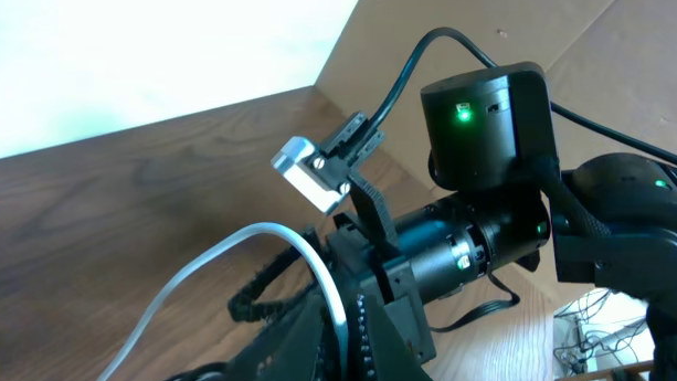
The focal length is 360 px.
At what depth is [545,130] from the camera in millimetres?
184

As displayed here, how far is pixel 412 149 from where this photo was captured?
88.1 cm

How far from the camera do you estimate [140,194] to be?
48.2 cm

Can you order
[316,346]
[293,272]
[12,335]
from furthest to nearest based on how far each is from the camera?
[293,272] → [12,335] → [316,346]

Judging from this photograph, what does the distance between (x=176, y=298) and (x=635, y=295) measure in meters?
0.421

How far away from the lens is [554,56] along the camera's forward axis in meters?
0.663

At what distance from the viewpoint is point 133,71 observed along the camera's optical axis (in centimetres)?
47.7

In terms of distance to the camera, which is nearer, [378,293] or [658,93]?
[378,293]

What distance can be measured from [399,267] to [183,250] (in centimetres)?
36.6

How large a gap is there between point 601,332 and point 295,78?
2.548m

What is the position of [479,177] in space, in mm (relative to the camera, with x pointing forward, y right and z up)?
(200, 79, 7)

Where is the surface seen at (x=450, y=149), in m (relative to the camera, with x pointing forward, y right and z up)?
(0.201, 0.063, 0.023)

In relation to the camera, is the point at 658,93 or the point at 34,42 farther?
the point at 658,93

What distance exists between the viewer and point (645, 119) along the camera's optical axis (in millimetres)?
632

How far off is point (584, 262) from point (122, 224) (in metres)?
0.472

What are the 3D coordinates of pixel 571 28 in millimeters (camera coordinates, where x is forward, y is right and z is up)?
(633, 421, 293)

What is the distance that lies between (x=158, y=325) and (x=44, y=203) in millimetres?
194

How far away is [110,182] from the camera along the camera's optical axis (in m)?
0.472

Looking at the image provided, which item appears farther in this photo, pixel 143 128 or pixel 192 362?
pixel 143 128

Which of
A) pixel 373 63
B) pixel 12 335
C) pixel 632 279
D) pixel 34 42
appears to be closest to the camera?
pixel 632 279

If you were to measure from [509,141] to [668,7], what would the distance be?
2.083 ft

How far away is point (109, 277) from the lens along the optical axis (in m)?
0.396

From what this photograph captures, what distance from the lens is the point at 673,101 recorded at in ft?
1.986
